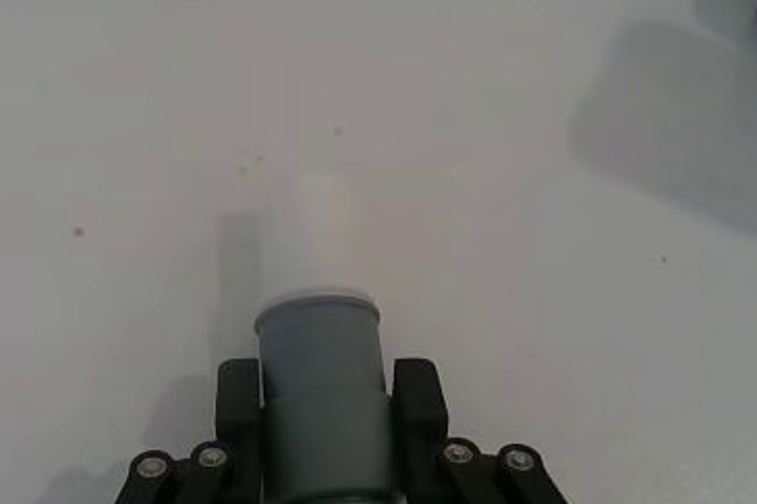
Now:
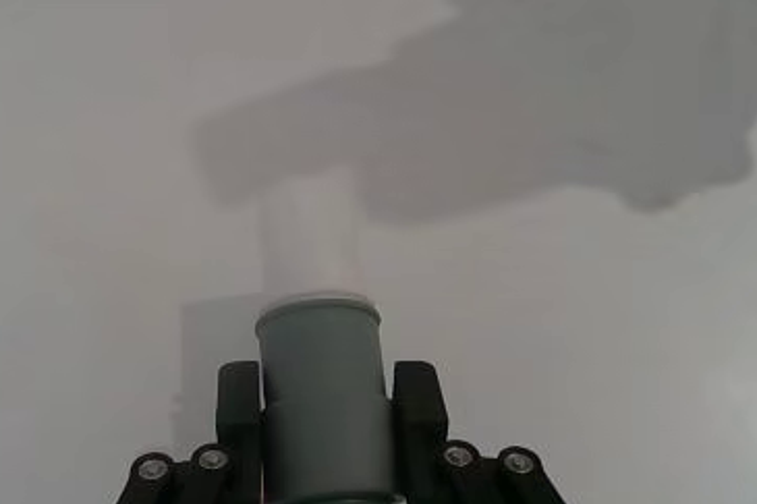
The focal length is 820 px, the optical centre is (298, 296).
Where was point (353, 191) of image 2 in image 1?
[597, 234]
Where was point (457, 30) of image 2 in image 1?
out of view
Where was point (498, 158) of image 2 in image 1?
out of view
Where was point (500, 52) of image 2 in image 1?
out of view
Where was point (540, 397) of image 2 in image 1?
out of view
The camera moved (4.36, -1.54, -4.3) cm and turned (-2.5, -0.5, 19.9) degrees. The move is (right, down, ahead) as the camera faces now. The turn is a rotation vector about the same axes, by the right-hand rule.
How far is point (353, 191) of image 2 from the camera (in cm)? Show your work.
In image 1: (597, 234)
Lens distortion: small
With the camera's turn undone = (597, 234) rotated by (2.5, 0.5, -19.9) degrees = (562, 98)
Parallax in x = 562 - 353 = 209 px
Pixels from centre = 562 - 298 = 264 px
Depth = (focal length * move right - pixels from centre * move ahead) / parallax = (820 * 4.36 - 264 * (-4.3)) / 209 = (3575.2 - (-1135.2)) / 209 = 4710.4 / 209 = 22.5 cm
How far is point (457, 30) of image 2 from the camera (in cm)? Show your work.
In image 1: out of view, so can't triangulate
Estimated depth: about 23.1 cm
